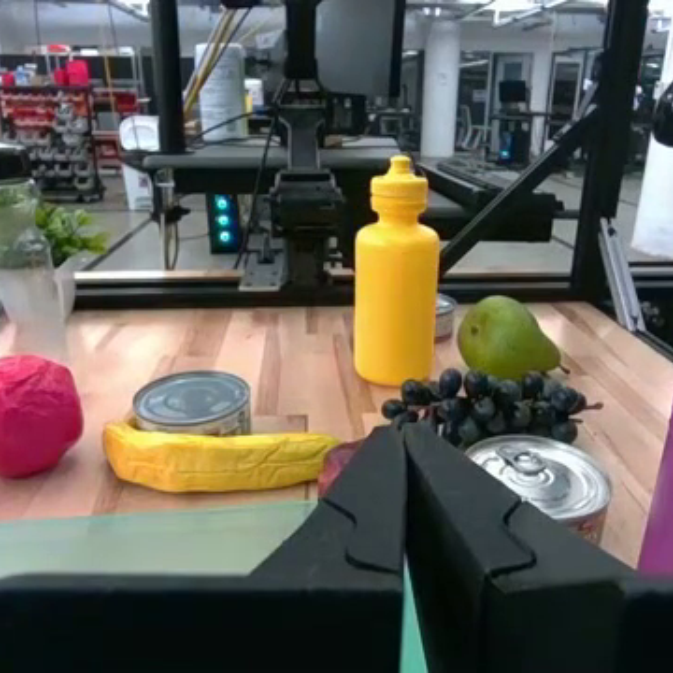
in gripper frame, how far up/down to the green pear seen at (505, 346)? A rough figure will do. 13 cm down
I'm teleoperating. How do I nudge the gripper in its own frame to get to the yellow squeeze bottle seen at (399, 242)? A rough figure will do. 3 cm right; 4 cm down; 39 cm forward
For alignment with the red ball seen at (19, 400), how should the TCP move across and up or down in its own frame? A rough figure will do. 22 cm left; 11 cm down
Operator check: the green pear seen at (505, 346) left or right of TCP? Right
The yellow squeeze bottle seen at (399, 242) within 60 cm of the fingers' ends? Yes
